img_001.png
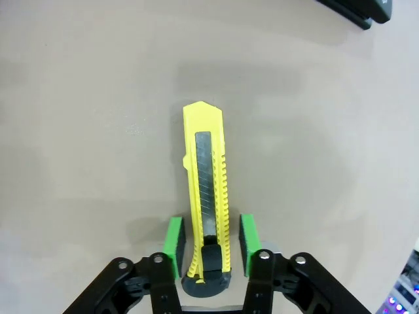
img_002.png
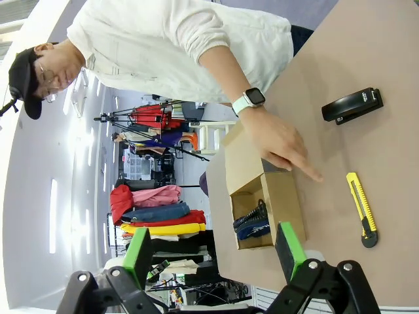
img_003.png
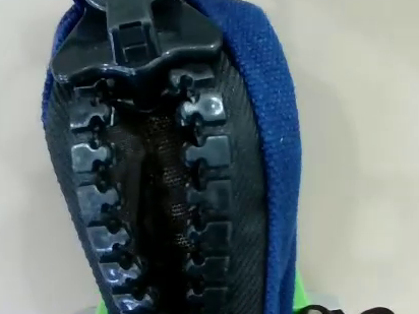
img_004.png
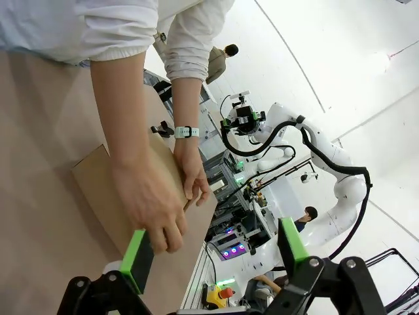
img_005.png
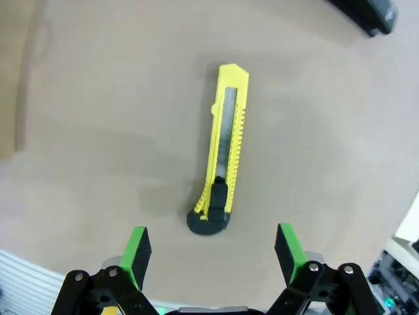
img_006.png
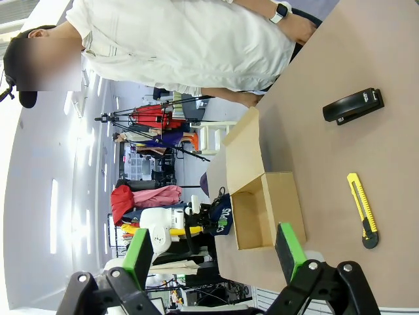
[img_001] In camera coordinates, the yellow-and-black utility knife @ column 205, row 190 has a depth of 14 centimeters.
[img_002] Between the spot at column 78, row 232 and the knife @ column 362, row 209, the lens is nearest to the knife @ column 362, row 209.
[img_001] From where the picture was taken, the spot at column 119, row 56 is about 13 centimeters away.
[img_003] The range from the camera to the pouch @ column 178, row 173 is 7 centimeters.
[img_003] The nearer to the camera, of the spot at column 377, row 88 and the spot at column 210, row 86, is the spot at column 210, row 86.
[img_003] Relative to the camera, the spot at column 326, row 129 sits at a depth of 17 centimeters.
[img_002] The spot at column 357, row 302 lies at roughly 7 centimeters from the camera.
